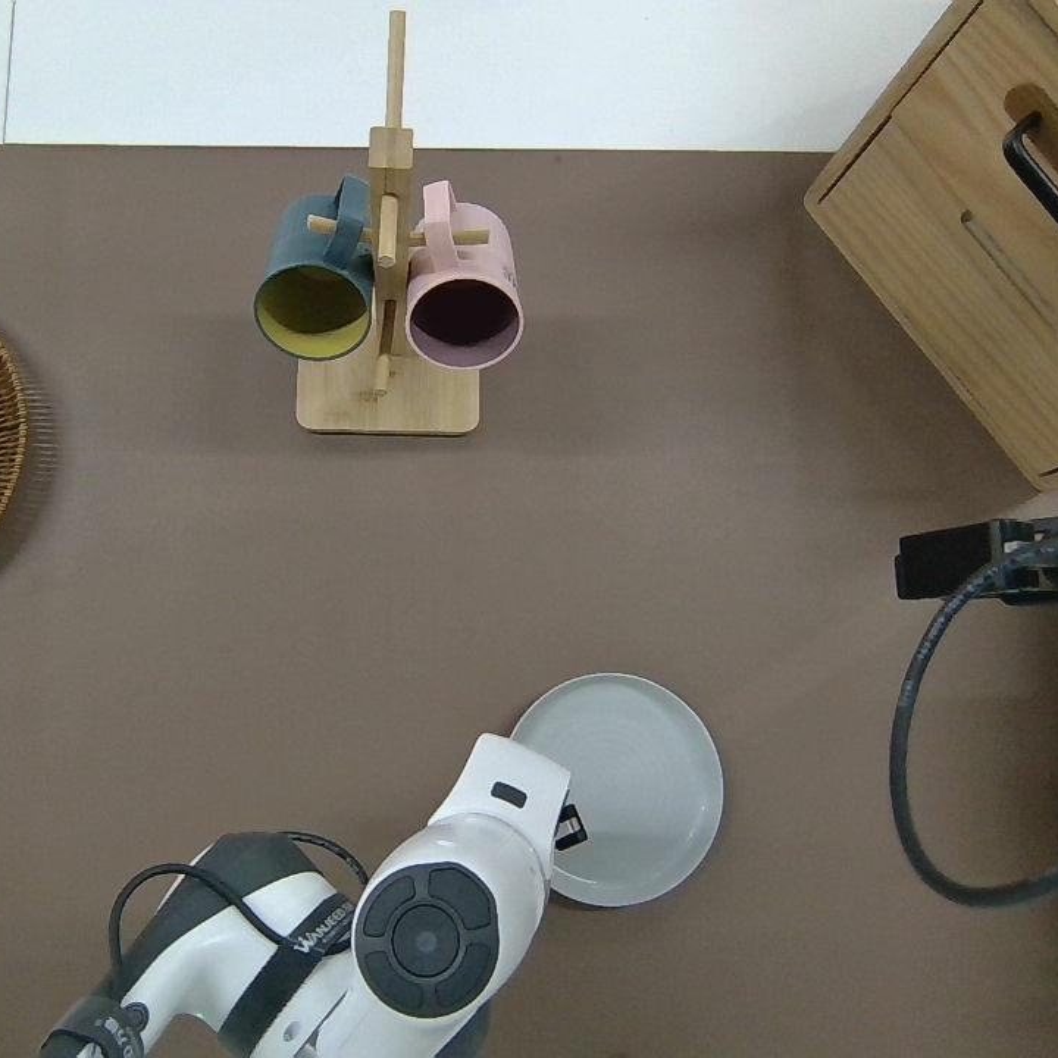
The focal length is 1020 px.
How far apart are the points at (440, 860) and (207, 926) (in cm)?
13.1
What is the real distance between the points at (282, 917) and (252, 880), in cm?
2.5
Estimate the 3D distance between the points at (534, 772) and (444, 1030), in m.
0.177
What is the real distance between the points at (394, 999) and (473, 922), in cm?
5.1
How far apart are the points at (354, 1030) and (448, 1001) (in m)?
0.055
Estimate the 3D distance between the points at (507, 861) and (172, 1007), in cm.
18.2
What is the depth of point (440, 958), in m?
0.477
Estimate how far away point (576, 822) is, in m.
0.733
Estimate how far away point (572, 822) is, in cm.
73.2
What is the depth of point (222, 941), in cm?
52.6
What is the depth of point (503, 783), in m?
0.629
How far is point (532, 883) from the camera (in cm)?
58.4
